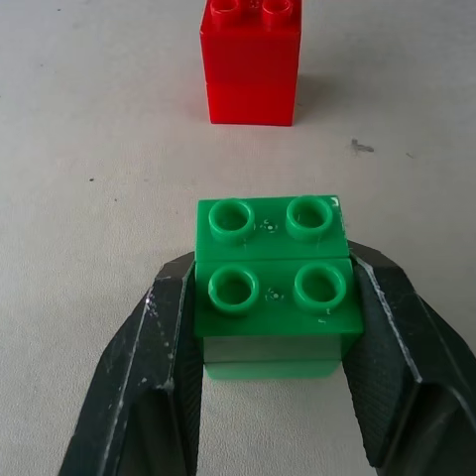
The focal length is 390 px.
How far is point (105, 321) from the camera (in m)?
0.123
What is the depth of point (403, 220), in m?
0.131
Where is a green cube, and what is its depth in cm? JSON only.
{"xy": [273, 284], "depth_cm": 7.8}
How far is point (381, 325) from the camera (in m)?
0.068
